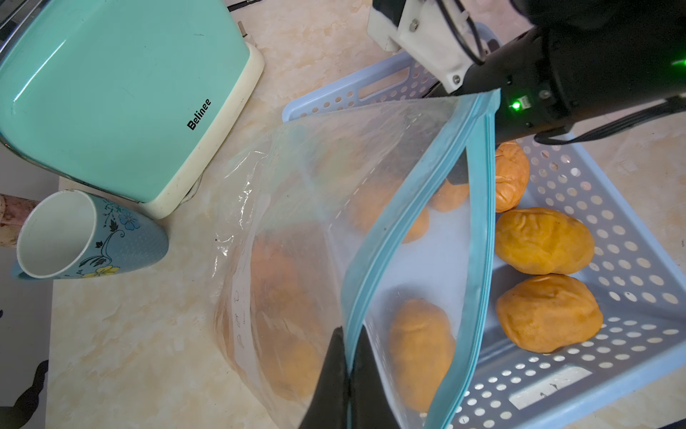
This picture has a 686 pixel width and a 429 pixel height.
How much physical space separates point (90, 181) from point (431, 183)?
325 millimetres

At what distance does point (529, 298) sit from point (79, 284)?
1.765 feet

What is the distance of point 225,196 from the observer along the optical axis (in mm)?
330

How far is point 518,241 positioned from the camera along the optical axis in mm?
240

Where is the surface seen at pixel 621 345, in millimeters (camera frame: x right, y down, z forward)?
(233, 111, 202)

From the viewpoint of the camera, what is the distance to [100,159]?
234 millimetres

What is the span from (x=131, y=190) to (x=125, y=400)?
9.04 inches

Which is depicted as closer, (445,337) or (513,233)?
(445,337)

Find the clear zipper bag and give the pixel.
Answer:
(315,223)

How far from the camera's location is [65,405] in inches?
11.12

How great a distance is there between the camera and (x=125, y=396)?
28.0cm

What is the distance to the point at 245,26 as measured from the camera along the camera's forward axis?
0.420m

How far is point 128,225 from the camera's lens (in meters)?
0.257

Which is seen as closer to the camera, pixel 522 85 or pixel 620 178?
pixel 522 85

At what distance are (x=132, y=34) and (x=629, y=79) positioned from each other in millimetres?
350

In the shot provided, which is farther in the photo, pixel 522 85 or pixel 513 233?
pixel 513 233

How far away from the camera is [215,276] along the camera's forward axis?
305mm

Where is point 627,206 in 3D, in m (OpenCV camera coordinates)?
(0.250, 0.001, 0.212)
